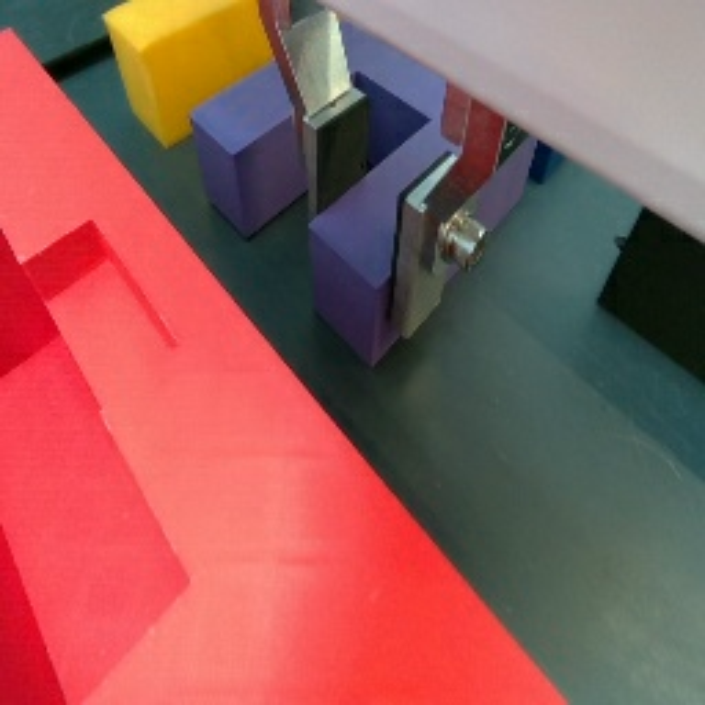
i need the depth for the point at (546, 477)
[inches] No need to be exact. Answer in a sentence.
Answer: The point at (546, 477) is at a depth of 5 inches.
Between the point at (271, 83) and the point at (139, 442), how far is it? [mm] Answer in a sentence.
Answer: The distance from the point at (139, 442) to the point at (271, 83) is 148 millimeters.
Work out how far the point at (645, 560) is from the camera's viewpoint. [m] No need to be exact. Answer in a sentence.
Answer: The point at (645, 560) has a depth from the camera of 0.12 meters.
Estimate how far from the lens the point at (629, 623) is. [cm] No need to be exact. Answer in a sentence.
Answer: From the lens, the point at (629, 623) is about 11 centimeters away.
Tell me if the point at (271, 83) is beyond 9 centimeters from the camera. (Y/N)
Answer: Y
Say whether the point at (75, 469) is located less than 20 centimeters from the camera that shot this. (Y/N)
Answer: Y
